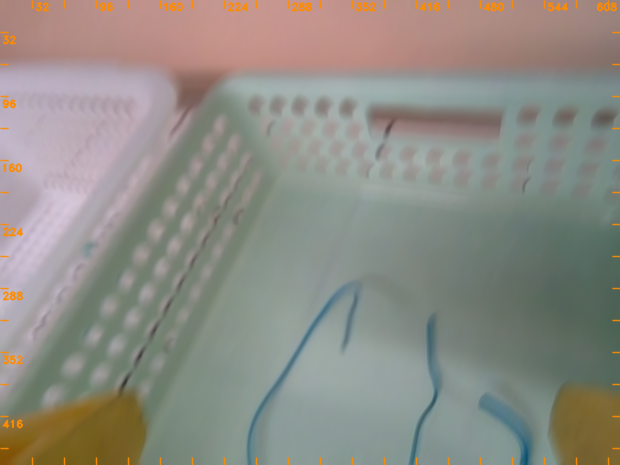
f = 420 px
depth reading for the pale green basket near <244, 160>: 269 mm
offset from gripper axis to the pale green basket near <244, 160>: left by 63 mm, up by 9 mm
